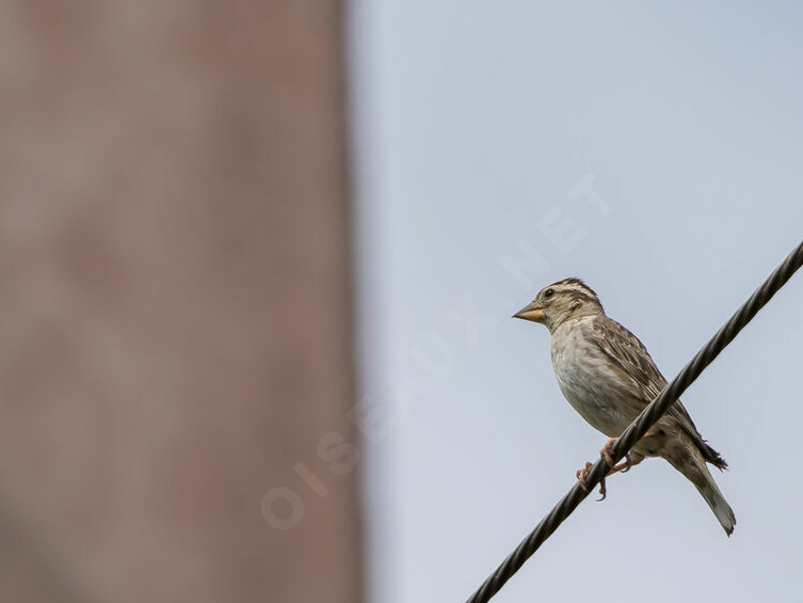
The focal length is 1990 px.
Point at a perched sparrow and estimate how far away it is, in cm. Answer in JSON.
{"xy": [620, 389], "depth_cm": 88.3}
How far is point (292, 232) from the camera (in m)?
0.40
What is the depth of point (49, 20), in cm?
39.6
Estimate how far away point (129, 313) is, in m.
0.39
